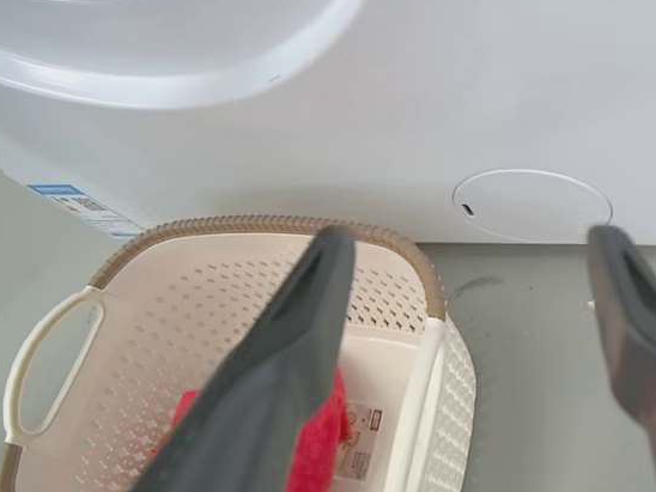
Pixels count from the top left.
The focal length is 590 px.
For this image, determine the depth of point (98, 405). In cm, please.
around 50.9 cm
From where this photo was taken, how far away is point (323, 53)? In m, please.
around 0.317 m
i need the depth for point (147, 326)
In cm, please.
around 53.8 cm
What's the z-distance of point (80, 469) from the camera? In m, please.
around 0.490 m
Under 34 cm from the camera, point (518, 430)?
nope
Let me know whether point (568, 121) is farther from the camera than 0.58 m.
nope
